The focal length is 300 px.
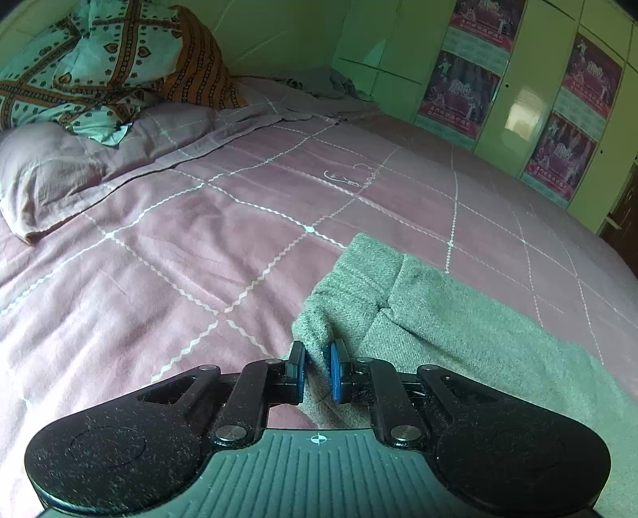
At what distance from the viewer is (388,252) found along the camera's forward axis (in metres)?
0.233

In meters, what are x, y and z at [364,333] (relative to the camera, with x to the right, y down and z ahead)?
(0.029, 0.035, 0.178)

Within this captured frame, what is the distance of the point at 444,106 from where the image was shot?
1.447 metres

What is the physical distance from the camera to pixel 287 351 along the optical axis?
0.188 metres

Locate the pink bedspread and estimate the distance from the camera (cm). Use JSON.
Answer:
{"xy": [199, 247], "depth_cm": 24.9}

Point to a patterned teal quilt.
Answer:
[92,59]

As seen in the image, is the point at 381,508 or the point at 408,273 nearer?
the point at 381,508

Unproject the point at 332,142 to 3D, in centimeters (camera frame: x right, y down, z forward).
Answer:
(3.3, -26.6, 55.5)

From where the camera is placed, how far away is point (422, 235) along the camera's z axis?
1.223 feet

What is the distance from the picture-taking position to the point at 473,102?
135.5cm

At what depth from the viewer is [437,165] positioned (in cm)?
64.1

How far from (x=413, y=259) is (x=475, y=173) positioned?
2.364 ft

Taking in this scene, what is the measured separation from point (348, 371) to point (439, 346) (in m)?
0.112

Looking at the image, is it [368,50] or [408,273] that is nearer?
[408,273]

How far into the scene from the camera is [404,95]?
149.9 centimetres

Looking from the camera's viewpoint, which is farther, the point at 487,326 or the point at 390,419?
the point at 487,326

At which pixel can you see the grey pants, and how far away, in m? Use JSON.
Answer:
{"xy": [450, 331], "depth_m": 0.205}

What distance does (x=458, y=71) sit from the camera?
4.206ft

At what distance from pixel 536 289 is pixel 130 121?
26.62 inches

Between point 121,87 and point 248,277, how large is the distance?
0.417 metres

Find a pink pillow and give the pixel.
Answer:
[43,171]
